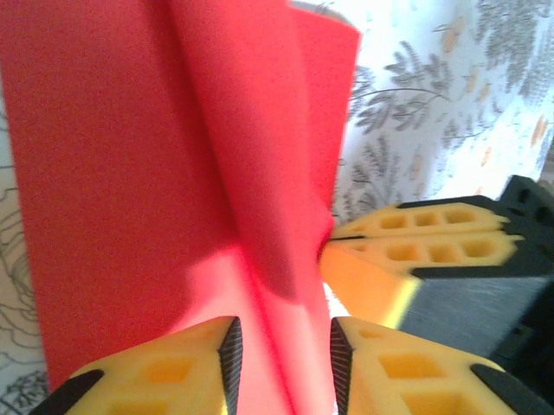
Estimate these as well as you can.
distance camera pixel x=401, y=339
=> Around 7.4 centimeters.
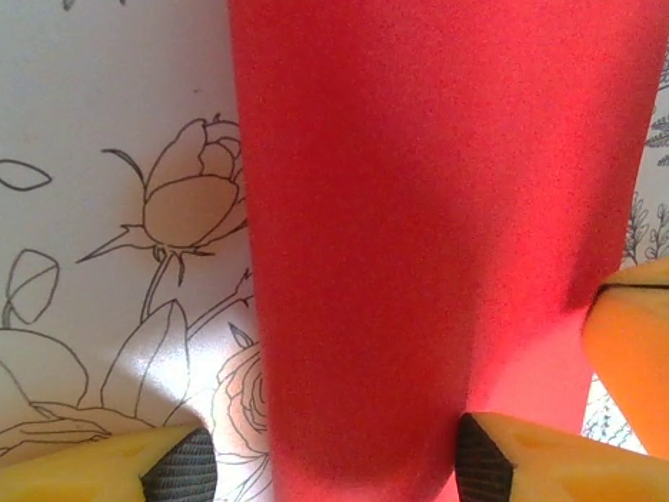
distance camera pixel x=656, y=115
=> Around 11.4 centimeters.
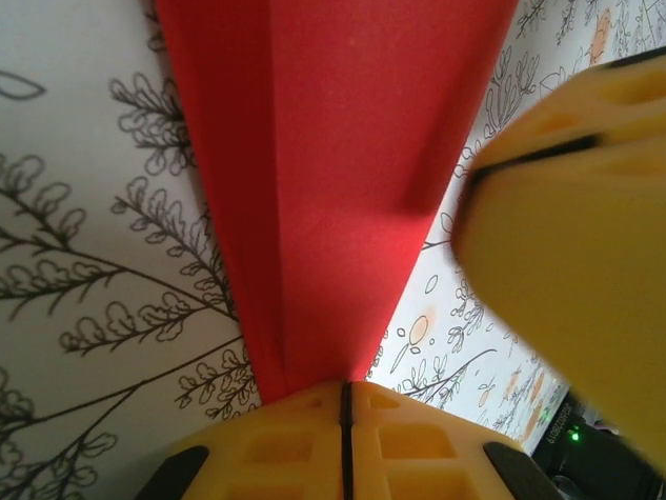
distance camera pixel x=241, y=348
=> Around 7.0 centimeters.
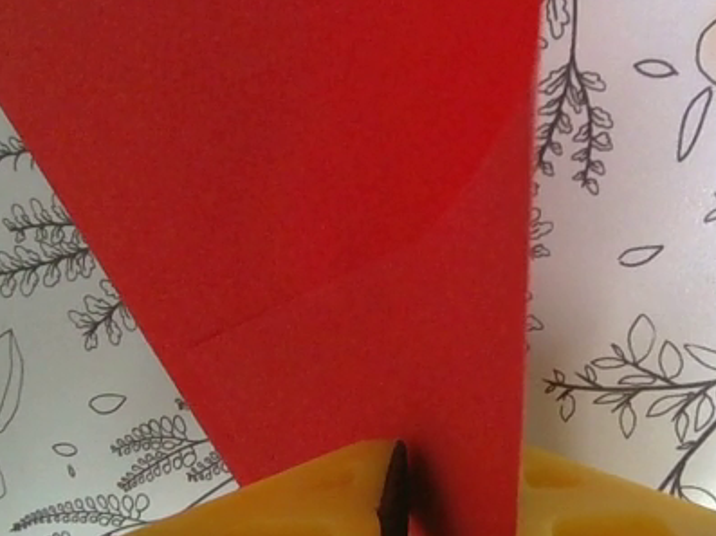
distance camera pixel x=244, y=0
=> Around 9.2 centimeters.
